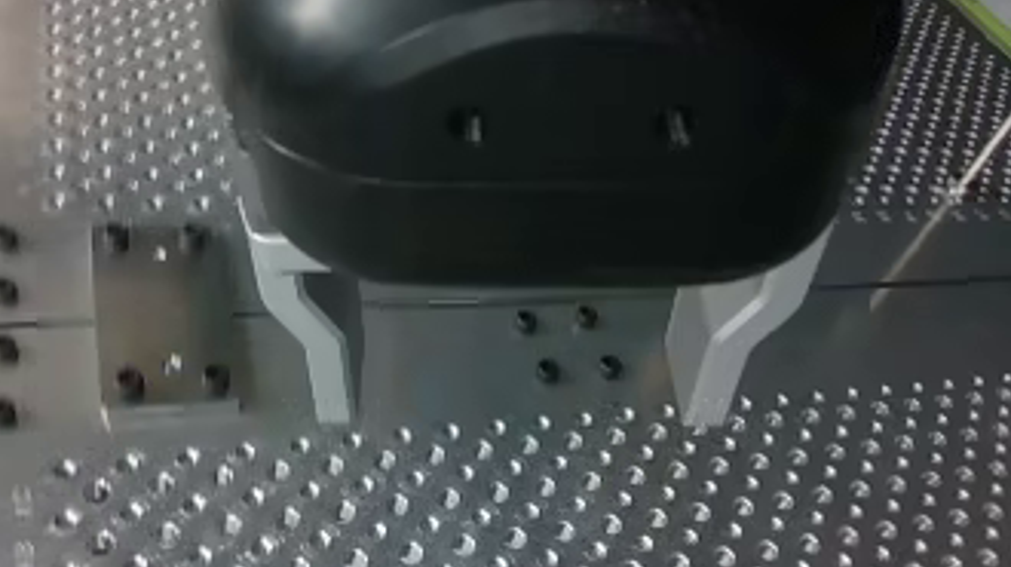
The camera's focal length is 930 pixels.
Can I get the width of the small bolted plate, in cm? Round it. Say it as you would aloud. Five centimetres
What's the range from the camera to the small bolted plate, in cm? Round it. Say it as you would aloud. Thirty-six centimetres
